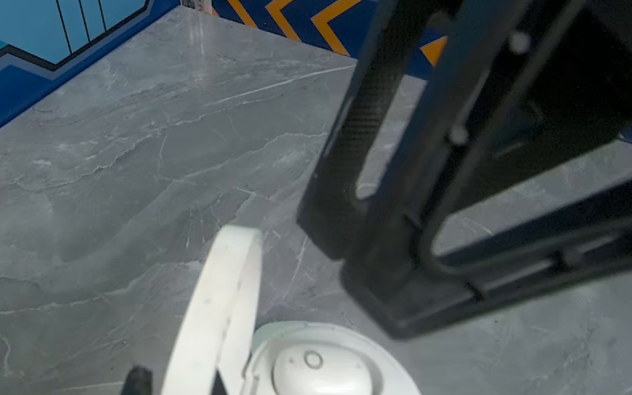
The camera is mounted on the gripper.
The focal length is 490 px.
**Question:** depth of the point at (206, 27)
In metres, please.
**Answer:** 0.733 m

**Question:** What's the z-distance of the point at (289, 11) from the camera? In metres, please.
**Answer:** 0.776 m

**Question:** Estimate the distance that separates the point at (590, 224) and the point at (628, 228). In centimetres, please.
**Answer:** 0.5 cm

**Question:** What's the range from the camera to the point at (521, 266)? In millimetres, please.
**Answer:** 98 mm

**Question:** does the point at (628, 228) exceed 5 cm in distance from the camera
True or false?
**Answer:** true

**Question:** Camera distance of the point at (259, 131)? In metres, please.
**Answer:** 0.581 m

